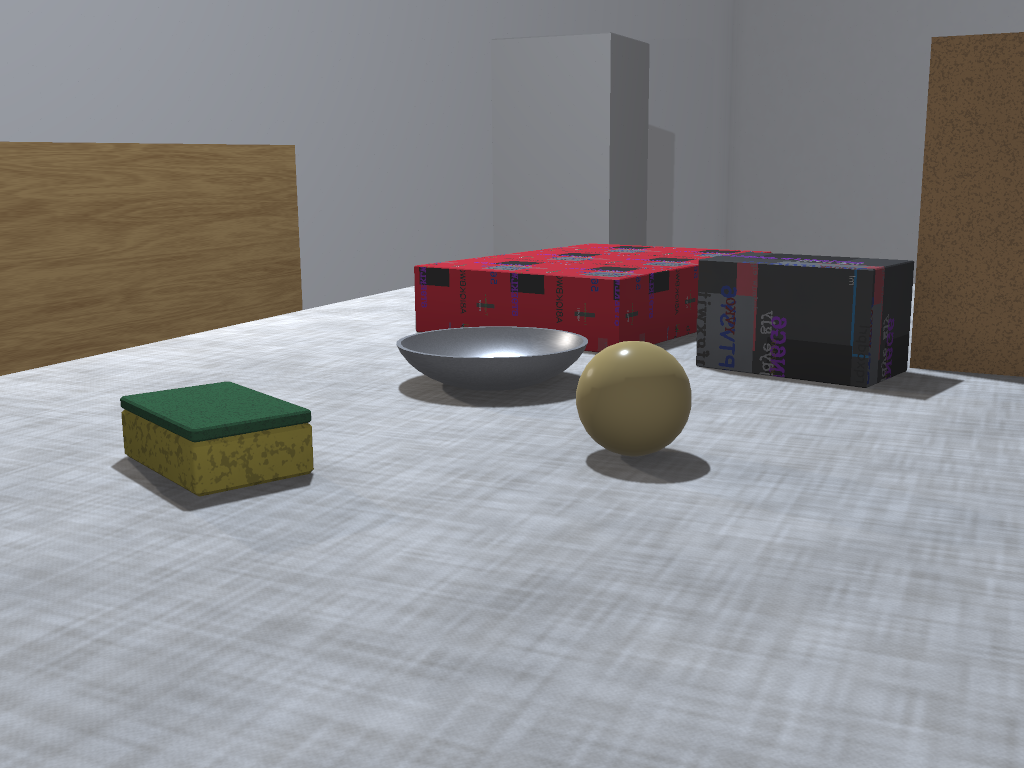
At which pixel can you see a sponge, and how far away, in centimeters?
[217, 436], 47.9 centimeters

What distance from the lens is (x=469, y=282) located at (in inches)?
34.93

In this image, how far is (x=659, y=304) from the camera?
0.857m

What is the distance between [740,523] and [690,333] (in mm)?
481

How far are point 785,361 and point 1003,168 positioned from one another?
186 mm

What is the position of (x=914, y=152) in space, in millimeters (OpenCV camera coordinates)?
(1622, -933, 4384)

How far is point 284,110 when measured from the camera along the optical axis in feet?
12.432

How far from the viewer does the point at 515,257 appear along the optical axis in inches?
38.77

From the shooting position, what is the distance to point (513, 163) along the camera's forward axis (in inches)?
144.54

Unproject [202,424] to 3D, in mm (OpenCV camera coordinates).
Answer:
(-137, 18, 481)

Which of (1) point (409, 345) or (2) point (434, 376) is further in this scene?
(1) point (409, 345)

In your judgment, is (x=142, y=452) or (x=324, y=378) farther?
(x=324, y=378)

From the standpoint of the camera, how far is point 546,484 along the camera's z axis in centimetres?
49.3

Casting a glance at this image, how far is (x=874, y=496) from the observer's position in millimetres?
472

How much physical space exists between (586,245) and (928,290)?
43.2 centimetres

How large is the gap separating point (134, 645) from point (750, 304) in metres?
0.503

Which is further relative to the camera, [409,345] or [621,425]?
[409,345]

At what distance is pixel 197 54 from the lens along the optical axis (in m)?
3.577
